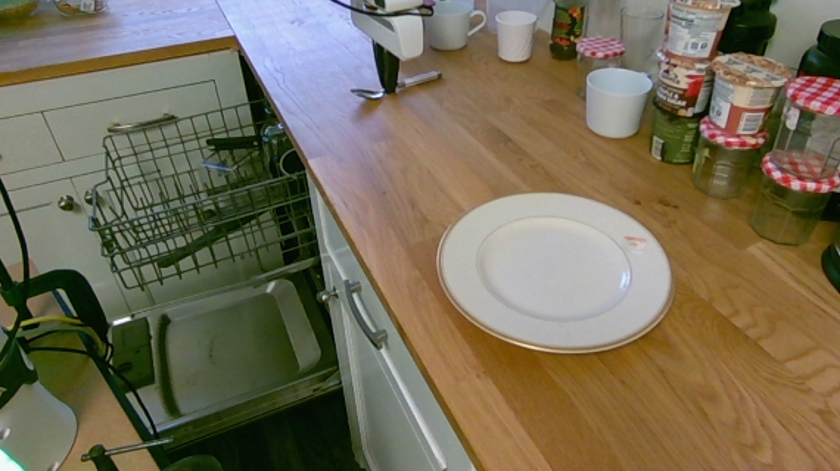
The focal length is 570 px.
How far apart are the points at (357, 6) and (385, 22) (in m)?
0.109
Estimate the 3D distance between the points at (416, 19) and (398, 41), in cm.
4.4
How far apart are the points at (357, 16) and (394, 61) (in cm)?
11.8
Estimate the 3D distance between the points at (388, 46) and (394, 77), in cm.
7.5
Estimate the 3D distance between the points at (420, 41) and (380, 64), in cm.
13.5
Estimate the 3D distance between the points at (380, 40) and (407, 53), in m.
0.081
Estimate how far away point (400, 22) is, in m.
0.874
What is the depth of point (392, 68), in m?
0.983
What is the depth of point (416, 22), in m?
0.887
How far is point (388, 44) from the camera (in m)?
0.933
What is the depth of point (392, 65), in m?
0.978
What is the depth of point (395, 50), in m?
0.914
